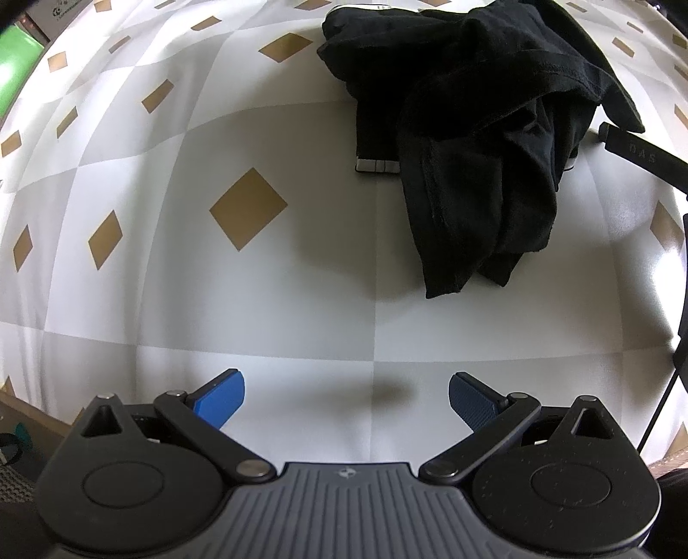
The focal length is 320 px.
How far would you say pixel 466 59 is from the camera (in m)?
0.118

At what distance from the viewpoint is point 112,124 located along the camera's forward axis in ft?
0.846

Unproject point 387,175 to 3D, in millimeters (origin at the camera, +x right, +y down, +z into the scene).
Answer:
(25, -75, 188)

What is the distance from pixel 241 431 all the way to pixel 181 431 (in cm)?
10.4

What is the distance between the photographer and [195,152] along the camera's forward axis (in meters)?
0.217

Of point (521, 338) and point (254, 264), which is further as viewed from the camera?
point (254, 264)

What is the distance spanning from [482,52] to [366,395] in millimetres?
182

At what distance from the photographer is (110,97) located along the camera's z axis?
0.269 meters

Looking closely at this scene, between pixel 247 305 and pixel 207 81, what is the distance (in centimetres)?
24.0

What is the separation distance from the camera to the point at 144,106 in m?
0.261

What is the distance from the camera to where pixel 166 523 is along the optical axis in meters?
0.039

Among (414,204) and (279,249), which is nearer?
(414,204)

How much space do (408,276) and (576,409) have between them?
114 mm

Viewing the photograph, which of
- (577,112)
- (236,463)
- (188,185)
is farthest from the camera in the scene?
(188,185)

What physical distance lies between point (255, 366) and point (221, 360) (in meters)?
0.022

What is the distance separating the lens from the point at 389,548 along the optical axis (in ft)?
0.130

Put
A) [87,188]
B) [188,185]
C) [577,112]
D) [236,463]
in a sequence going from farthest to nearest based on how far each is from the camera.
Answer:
[87,188]
[188,185]
[577,112]
[236,463]

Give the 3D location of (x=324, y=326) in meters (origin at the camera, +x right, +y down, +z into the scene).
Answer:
(-0.012, 0.016, 0.172)

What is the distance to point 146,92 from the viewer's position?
26.9 cm

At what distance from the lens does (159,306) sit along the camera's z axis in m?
0.193

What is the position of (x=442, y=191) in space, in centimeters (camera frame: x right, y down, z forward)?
(4.3, -4.8, 13.7)

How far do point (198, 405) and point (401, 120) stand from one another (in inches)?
6.04

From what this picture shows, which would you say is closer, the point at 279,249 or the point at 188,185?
the point at 279,249
